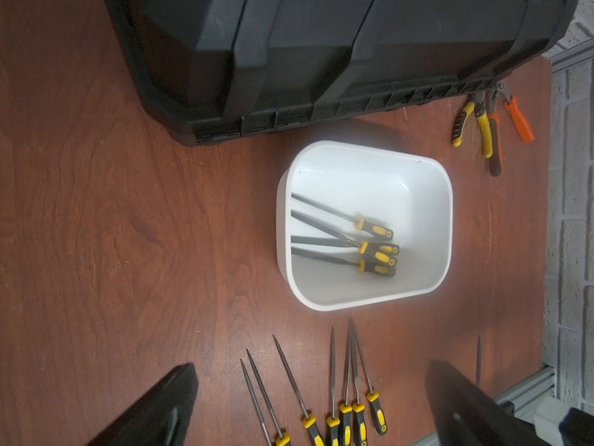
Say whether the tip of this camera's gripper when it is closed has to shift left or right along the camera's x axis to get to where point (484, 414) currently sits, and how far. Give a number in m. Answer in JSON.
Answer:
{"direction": "right", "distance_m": 0.044}

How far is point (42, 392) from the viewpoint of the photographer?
22.4 centimetres

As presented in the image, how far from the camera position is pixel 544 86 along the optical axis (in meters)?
0.559

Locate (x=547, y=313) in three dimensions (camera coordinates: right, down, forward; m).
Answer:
(0.670, 0.227, 0.616)

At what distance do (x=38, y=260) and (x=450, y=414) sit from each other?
0.304m

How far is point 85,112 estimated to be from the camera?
0.235m

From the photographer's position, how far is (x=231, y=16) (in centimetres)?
11.0

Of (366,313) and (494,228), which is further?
(494,228)

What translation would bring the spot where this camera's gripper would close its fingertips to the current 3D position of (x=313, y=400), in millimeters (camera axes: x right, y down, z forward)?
(17, 169, 233)

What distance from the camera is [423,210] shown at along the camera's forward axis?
0.363m

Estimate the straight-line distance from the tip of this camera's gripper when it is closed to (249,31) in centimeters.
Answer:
13.7

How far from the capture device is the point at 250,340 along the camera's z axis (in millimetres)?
292

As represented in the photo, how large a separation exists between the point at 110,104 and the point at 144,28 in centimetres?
16.5

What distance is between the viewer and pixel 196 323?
10.63 inches

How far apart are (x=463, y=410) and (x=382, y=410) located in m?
0.383

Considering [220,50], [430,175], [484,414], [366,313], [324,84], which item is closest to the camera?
[484,414]

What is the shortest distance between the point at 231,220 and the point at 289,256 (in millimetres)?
84

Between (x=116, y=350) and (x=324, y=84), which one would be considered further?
(x=116, y=350)

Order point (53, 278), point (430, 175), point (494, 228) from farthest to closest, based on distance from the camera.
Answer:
point (494, 228) → point (430, 175) → point (53, 278)

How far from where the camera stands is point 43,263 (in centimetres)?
22.4

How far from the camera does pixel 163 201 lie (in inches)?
10.15

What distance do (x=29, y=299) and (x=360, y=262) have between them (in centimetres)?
33.2

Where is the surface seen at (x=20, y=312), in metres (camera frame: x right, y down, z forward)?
(-0.226, 0.069, 0.219)

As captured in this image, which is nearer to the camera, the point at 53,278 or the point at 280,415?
the point at 53,278

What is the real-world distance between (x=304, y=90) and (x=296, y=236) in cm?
16.5

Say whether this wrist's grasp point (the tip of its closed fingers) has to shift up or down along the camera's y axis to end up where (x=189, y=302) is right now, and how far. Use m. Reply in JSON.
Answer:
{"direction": "down", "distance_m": 0.025}

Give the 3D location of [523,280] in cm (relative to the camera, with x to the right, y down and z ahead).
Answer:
(51.9, 12.4, 53.5)
